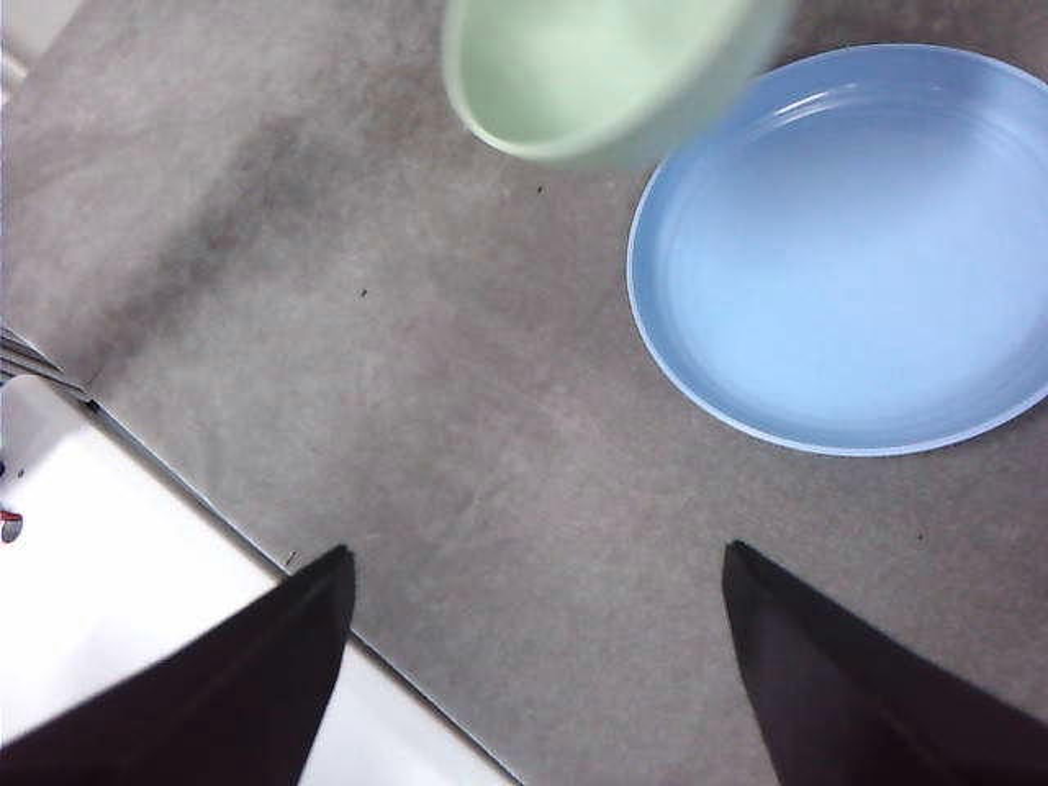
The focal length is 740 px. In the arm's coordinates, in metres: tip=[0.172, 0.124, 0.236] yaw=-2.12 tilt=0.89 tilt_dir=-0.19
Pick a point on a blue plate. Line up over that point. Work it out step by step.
Blue plate: pixel (839, 266)
Spot straight below the gripper: (740, 673)
Gap right in the image ~ 0.066 m
Gap up in the image ~ 0.176 m
Image right, in the arm's axes = (cos(yaw), sin(yaw)) = (cos(-2.12), sin(-2.12)) = (-0.522, -0.853)
Image up, in the arm's axes = (-sin(yaw), cos(yaw)) = (0.853, -0.522)
Move = gap right * image right + gap up * image up = 0.066 * (-0.522, -0.853) + 0.176 * (0.853, -0.522) = (0.116, -0.148) m
Goal = tip + move = (0.172, 0.124) + (0.116, -0.148) = (0.288, -0.024) m
Length of the move = sqrt(0.116**2 + (-0.148)**2) = 0.188 m
Lined up already (within 0.02 m)? 0.188 >= 0.02, so no
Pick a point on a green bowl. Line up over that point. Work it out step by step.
Green bowl: pixel (562, 82)
Spot straight below the gripper: (740, 673)
Gap right in the image ~ -0.045 m
Gap up in the image ~ 0.265 m
Image right, in the arm's axes = (cos(yaw), sin(yaw)) = (cos(-2.12), sin(-2.12)) = (-0.522, -0.853)
Image up, in the arm's axes = (-sin(yaw), cos(yaw)) = (0.853, -0.522)
Move = gap right * image right + gap up * image up = -0.045 * (-0.522, -0.853) + 0.265 * (0.853, -0.522) = (0.250, -0.100) m
Goal = tip + move = (0.172, 0.124) + (0.250, -0.100) = (0.422, 0.024) m
Length of the move = sqrt(0.250**2 + (-0.100)**2) = 0.269 m
Lined up already (within 0.02 m)? 0.269 >= 0.02, so no
